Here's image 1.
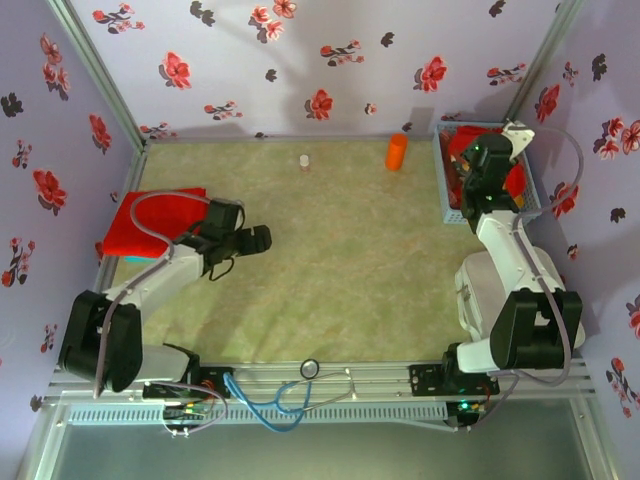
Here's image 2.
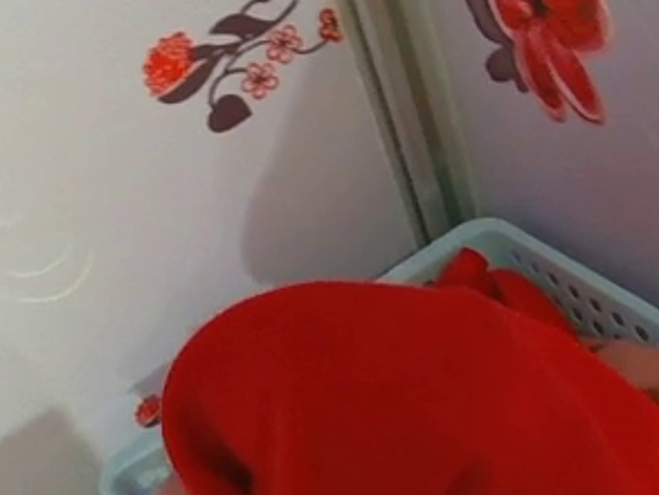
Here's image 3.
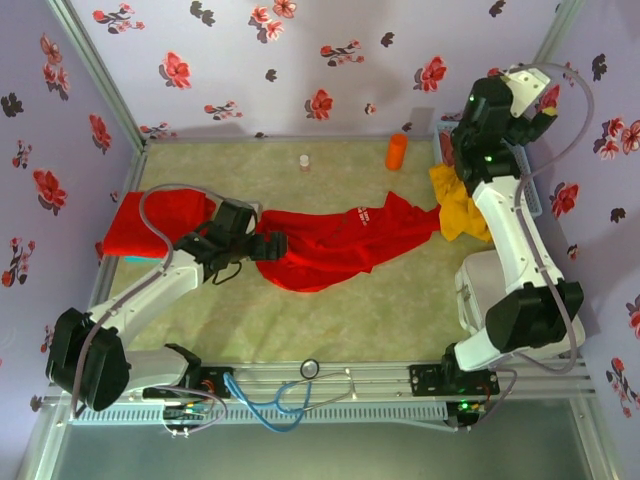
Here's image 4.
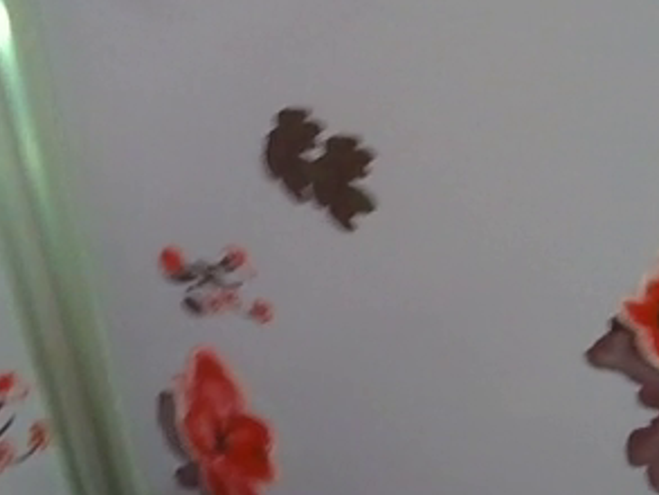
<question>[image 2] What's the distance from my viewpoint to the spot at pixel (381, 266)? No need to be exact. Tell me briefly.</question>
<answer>Roughly 21 in.</answer>
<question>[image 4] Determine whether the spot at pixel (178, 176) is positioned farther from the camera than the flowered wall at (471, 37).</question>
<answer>yes</answer>
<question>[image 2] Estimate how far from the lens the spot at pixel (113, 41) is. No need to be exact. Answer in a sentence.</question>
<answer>That's 16 in.</answer>
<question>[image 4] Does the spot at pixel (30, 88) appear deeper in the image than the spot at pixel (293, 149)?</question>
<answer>yes</answer>
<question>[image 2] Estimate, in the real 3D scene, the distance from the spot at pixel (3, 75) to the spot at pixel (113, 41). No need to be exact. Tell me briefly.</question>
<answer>~2 in</answer>
